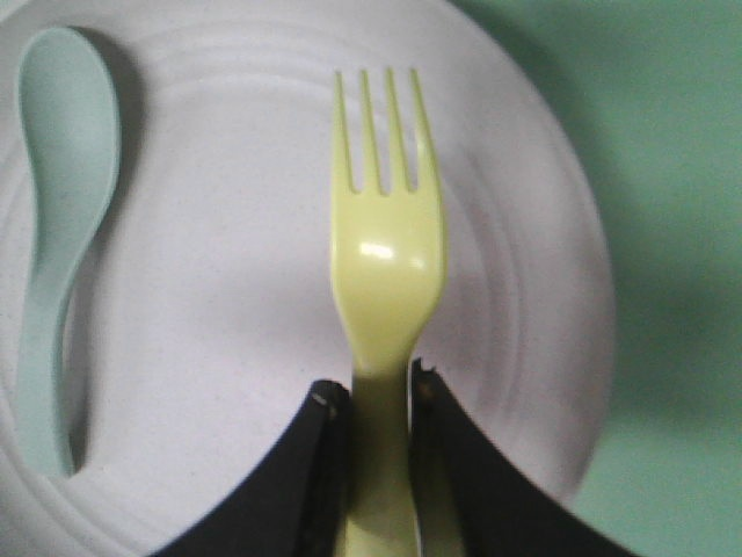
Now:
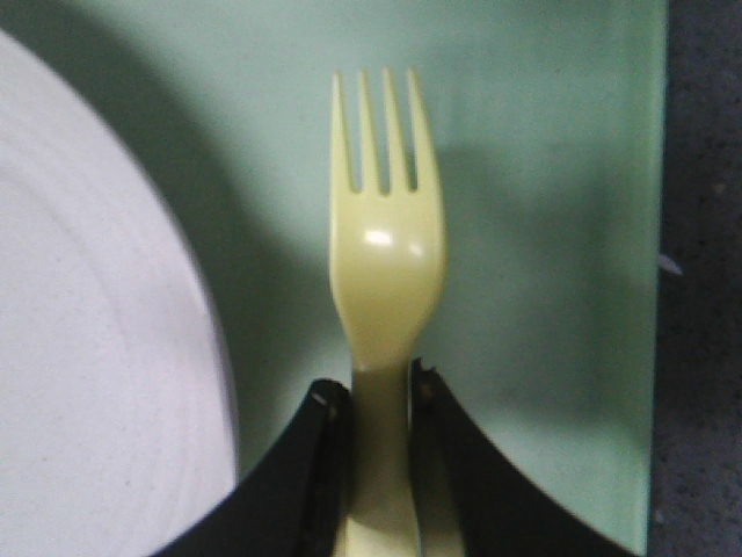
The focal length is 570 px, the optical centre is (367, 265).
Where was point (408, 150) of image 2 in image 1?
moved
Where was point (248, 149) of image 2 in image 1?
[586, 136]
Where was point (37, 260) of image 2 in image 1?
hidden
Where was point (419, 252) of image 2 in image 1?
moved
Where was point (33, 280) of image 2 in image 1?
hidden
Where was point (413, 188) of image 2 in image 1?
moved
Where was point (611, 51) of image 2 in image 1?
out of view
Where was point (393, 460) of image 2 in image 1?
moved
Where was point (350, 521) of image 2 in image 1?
moved
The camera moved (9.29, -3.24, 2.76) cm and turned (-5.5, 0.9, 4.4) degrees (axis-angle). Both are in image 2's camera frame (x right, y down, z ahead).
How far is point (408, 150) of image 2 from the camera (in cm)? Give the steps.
In image 1: it moved, so can't triangulate
Estimated depth ≈ 12.6 cm
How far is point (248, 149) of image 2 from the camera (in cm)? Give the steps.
In image 1: (586, 136)
Lens distortion: small
Corrected for the turn = (586, 136) rotated by (5.5, -0.9, -4.4) degrees = (569, 61)
Shift in x = 569 - 248 = 321 px
Pixels from centre = 569 - 367 = 202 px
Depth = (focal length · move right - pixels from centre · move ahead) / shift = (570 · 9.29 - 202 · 2.76) / 321 = (5295.3 - 557.52) / 321 = 4737.78 / 321 = 14.8 cm
